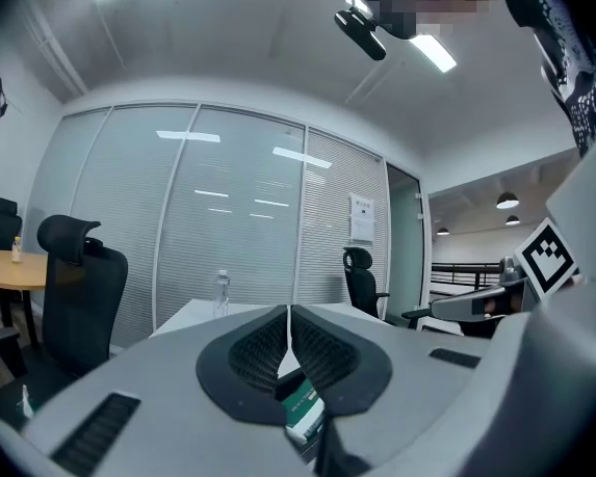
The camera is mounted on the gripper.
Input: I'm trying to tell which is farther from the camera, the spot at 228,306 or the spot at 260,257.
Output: The spot at 260,257.
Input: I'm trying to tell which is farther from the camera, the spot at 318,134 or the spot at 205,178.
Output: The spot at 318,134.
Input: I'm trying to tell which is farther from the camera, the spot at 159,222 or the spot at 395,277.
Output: The spot at 395,277.
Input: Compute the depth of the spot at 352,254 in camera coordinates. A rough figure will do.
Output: 113 cm.
